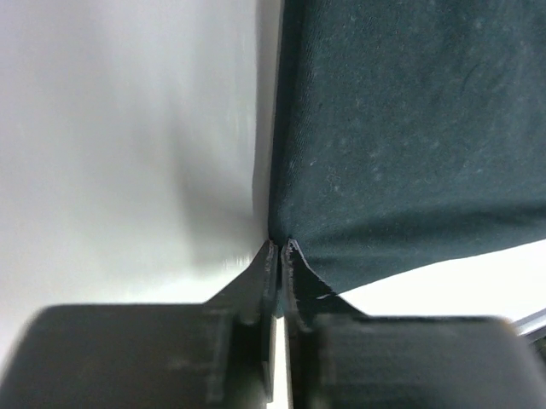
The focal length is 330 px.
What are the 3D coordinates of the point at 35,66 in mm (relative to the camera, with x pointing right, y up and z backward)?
(-61, 35, -82)

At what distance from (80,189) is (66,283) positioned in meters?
0.039

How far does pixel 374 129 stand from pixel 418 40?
0.036 m

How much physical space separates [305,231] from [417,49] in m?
0.085

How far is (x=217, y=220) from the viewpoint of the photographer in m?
0.131

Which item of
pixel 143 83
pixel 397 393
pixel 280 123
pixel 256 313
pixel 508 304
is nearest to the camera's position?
pixel 397 393

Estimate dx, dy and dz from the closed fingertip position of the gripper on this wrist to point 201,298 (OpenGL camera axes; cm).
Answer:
(-3.5, -2.3, 0.0)

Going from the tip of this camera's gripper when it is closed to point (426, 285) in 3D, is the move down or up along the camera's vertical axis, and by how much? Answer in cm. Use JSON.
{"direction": "down", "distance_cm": 3.9}

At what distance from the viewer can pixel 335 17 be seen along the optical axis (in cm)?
10.7

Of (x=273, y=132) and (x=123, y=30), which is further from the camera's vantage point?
(x=273, y=132)

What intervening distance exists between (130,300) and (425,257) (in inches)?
6.52

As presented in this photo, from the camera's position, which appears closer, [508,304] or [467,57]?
[467,57]

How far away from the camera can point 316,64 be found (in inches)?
4.45

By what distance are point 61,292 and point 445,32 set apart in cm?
17.3

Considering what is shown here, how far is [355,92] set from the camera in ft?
0.411

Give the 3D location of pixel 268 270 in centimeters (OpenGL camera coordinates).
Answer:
(-0.3, -2.1, -10.7)

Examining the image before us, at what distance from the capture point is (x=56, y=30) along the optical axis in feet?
0.264

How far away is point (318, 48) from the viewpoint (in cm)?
11.0

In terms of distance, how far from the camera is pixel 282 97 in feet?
0.377

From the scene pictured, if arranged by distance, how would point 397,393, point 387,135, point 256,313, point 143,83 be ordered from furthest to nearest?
point 387,135, point 143,83, point 256,313, point 397,393

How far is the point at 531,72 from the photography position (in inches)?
6.05

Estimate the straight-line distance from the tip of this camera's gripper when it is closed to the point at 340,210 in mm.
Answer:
32

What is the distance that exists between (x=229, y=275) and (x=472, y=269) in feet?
0.673

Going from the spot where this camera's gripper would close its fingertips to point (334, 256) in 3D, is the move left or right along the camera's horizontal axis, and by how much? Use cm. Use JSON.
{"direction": "right", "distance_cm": 2.8}

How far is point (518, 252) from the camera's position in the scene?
278mm

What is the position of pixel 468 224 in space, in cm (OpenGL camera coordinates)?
(11.7, -1.2, -20.2)

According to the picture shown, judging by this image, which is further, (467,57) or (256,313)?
(467,57)
